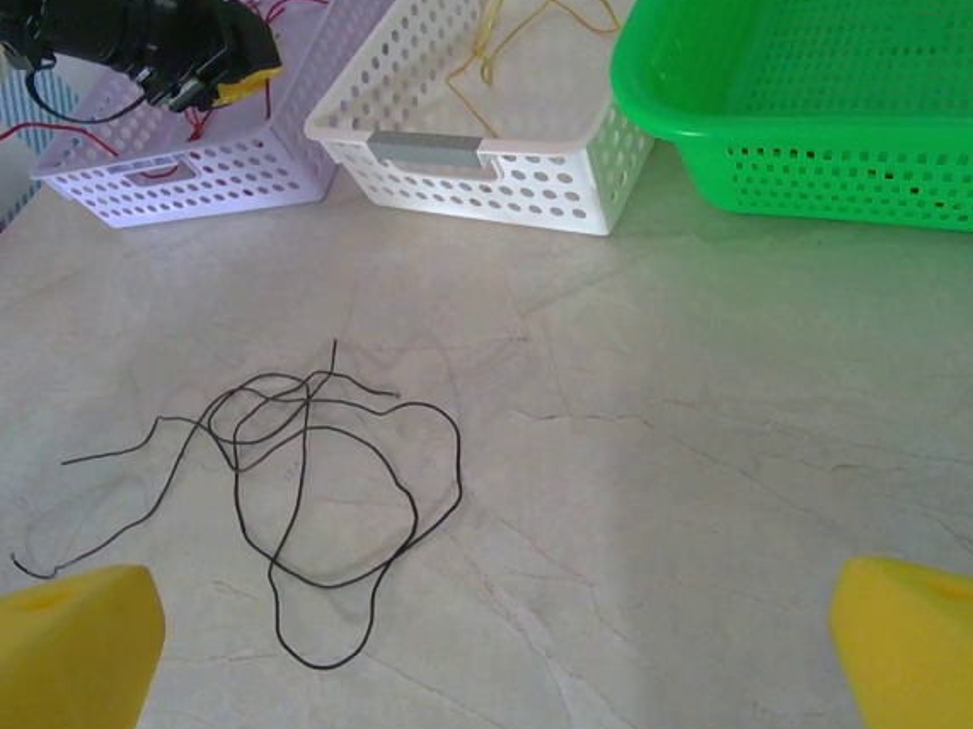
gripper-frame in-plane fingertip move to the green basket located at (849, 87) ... right: 217 mm, up: 35 mm
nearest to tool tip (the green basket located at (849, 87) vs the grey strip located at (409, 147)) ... the grey strip
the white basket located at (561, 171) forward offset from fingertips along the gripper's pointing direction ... 298 mm
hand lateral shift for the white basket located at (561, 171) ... right: 40 mm
